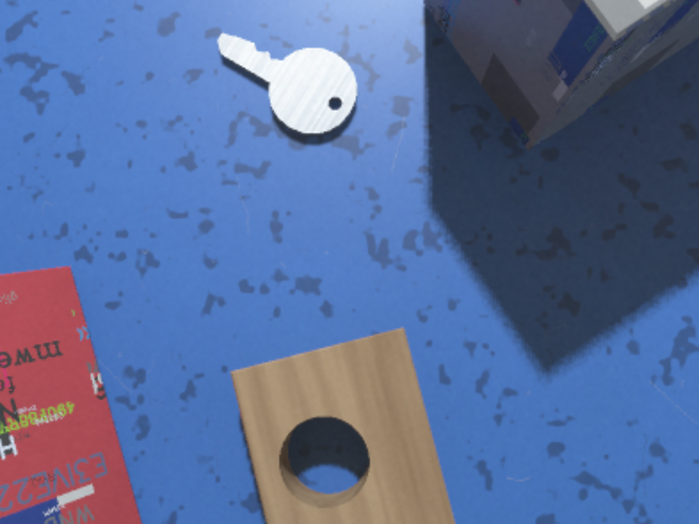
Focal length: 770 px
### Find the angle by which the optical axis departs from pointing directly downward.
6 deg

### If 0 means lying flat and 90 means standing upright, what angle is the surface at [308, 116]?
0 deg

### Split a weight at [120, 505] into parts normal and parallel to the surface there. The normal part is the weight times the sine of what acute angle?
39 deg

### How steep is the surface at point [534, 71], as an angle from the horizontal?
90 deg

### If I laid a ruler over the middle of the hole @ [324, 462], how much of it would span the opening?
0.02 meters

